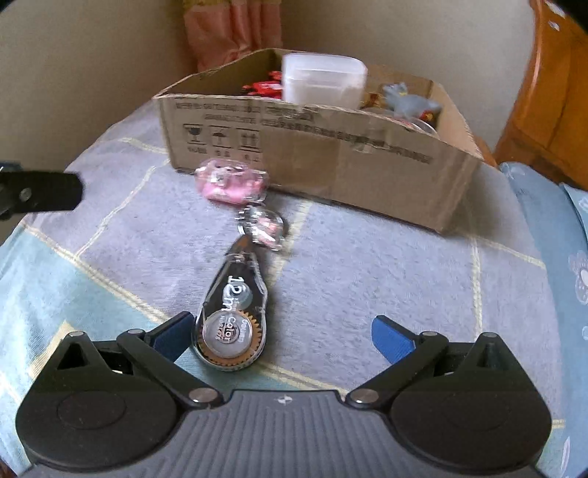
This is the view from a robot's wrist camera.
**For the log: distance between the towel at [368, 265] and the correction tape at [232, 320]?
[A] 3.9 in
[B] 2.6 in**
[A] 3.9 in

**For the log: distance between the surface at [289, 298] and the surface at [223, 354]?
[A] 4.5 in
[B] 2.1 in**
[B] 2.1 in

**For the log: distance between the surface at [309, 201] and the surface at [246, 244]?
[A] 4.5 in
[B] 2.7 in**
[B] 2.7 in

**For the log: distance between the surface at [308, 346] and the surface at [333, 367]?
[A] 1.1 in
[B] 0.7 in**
[B] 0.7 in

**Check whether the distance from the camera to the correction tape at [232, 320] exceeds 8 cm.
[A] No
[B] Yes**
[B] Yes

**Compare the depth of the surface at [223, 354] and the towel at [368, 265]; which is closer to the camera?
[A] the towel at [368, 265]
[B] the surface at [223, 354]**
[B] the surface at [223, 354]

